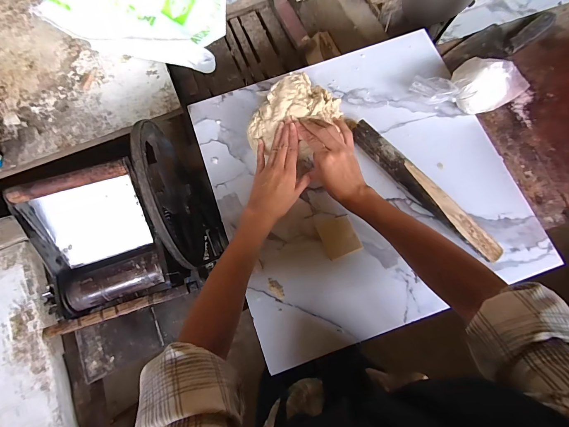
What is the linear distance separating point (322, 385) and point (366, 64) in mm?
578

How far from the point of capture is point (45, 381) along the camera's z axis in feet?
2.160

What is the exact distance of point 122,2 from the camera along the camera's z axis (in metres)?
0.759

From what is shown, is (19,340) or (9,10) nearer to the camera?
(19,340)

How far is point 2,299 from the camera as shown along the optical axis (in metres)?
0.700

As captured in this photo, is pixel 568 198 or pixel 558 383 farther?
pixel 568 198

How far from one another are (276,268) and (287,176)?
151mm

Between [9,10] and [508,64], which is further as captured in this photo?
[9,10]

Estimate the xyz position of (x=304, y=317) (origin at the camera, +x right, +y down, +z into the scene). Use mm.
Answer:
(32, 164, 463)

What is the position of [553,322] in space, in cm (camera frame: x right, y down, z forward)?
(23.7, 9.6, 25.9)

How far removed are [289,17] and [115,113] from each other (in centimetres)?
64.8

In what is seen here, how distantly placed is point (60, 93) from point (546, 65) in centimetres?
116.1

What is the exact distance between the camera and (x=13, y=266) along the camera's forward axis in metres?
0.716

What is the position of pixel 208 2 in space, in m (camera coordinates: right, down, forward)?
(-0.206, -0.570, 0.795)

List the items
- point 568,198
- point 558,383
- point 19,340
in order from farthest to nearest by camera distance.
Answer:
1. point 19,340
2. point 568,198
3. point 558,383

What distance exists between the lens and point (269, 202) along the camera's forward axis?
1.430 ft

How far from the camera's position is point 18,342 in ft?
2.250

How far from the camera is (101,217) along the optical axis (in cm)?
80.3

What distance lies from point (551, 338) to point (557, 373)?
3.7 cm

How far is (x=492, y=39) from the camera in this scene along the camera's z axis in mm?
579

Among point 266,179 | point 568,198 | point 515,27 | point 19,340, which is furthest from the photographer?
point 19,340

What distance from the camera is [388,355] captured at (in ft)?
3.350

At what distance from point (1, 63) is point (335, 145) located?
1.025m
